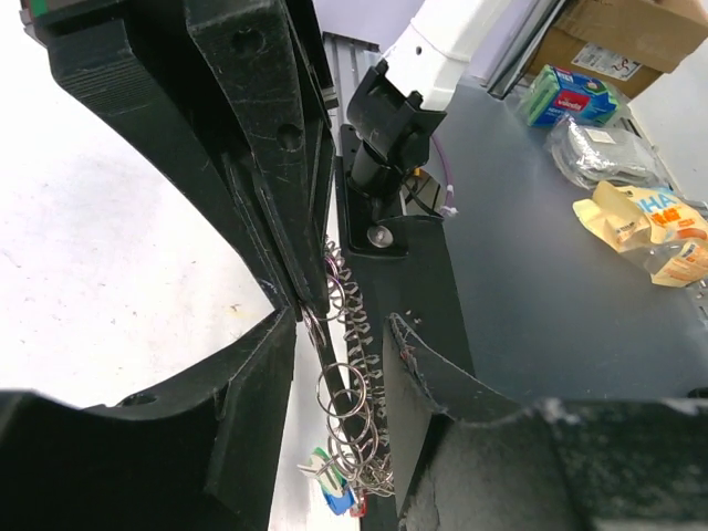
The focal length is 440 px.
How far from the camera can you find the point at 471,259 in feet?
1.706

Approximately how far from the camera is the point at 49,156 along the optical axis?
43.4 centimetres

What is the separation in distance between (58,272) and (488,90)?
2.207 feet

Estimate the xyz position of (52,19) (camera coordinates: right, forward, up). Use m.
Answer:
(-0.071, 0.102, 0.059)

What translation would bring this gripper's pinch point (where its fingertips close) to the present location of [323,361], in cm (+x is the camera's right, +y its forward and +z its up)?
(-0.7, 4.0, -2.2)

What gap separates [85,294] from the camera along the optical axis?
1.225ft

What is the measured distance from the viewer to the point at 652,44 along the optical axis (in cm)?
76.1

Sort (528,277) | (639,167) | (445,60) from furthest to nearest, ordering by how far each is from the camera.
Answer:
(639,167), (528,277), (445,60)

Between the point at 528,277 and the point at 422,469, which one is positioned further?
the point at 528,277

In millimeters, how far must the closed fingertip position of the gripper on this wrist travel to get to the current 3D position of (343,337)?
265

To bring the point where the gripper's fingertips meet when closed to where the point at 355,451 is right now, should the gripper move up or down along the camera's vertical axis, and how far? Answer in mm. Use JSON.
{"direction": "down", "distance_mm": 65}

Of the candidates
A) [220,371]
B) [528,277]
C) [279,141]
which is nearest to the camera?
[220,371]

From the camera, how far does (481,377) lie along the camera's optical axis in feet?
1.442

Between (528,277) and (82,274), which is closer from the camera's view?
(82,274)

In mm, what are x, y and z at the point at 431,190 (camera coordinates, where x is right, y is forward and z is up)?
(103, 559, 102)

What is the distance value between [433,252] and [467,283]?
0.053 metres

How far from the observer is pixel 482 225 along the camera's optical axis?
55.6 centimetres

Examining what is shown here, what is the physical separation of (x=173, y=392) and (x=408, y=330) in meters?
0.067

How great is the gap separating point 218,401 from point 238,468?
17 mm

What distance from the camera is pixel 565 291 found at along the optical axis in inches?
21.09

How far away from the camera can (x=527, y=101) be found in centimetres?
71.2

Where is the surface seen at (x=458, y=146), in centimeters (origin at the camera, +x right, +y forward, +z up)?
(15.5, 62.9, 17.9)

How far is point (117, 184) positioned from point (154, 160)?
360 mm

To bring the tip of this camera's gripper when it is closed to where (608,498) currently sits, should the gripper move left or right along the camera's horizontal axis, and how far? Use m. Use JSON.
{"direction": "right", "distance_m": 0.023}

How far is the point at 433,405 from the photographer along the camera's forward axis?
0.235ft

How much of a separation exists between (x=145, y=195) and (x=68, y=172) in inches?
3.05

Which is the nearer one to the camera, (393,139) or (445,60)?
(445,60)
